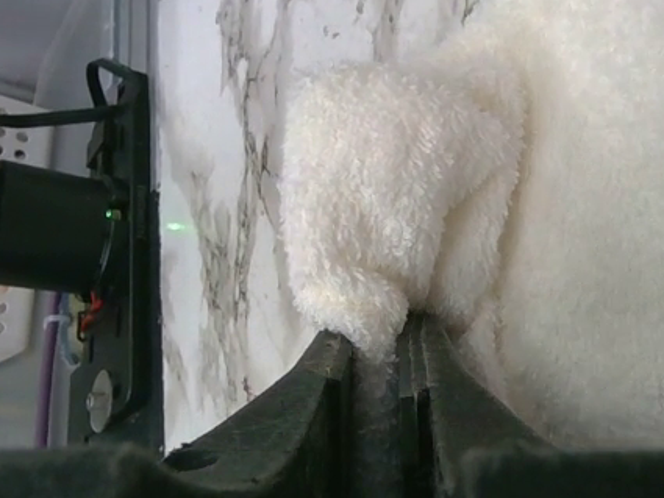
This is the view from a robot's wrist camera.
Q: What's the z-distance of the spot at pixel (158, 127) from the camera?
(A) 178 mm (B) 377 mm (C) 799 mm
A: (B) 377 mm
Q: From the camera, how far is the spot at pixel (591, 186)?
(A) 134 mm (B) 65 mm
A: (A) 134 mm
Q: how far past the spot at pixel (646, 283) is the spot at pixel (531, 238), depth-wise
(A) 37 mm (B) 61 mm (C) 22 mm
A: (C) 22 mm
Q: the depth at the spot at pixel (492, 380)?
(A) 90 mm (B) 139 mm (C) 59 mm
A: (B) 139 mm
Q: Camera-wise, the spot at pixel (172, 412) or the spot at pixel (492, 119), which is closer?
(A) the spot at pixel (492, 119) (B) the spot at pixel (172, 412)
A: (A) the spot at pixel (492, 119)
